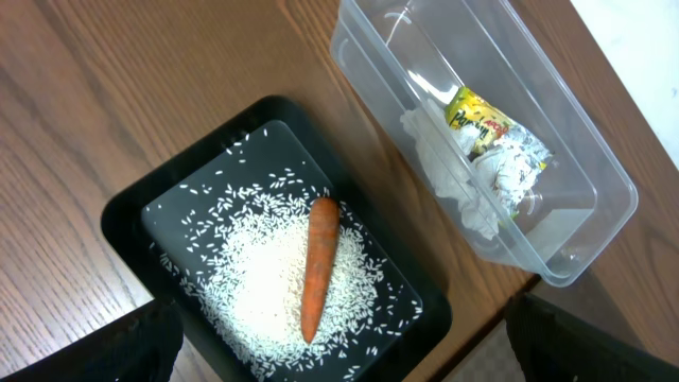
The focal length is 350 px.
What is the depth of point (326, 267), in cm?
31.2
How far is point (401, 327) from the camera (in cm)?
34.5
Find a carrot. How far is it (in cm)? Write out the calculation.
Position in the image: (324, 216)
Opposite edges: (313, 338), (326, 198)
Apparent size = sqrt((326 - 313)^2 + (338 - 198)^2) = 141 px
Actual size ≈ 12.6 cm
Distance = focal length * actual size / apparent size = 350 * 12.6 / 141 = 31.3 cm
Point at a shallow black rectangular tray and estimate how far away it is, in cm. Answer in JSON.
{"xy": [128, 237], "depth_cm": 28.9}
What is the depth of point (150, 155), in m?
0.308
